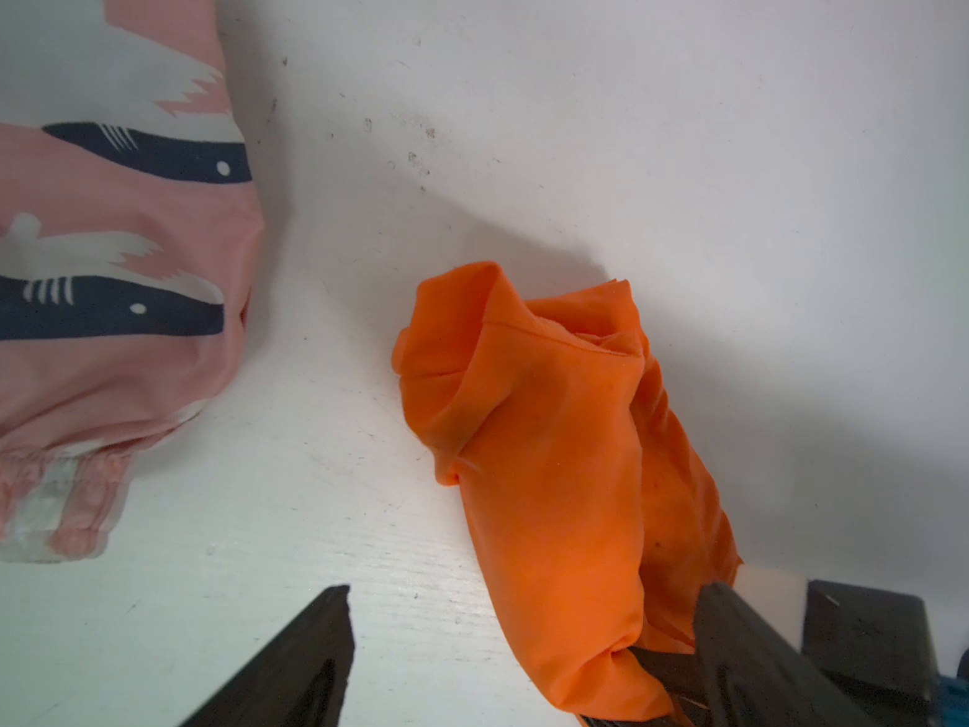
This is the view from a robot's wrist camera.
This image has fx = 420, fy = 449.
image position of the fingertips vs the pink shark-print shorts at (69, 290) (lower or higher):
lower
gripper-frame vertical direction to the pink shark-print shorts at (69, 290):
up
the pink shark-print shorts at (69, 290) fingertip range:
6 in
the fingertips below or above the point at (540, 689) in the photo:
above
